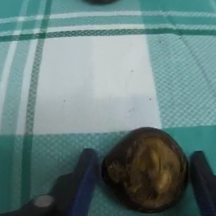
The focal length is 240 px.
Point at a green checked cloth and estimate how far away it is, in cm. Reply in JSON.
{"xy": [105, 79], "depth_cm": 15.3}
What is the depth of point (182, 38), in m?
0.18
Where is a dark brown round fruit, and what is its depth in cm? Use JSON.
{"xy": [145, 180], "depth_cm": 10.0}
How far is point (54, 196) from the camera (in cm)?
7.8
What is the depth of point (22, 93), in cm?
14.0
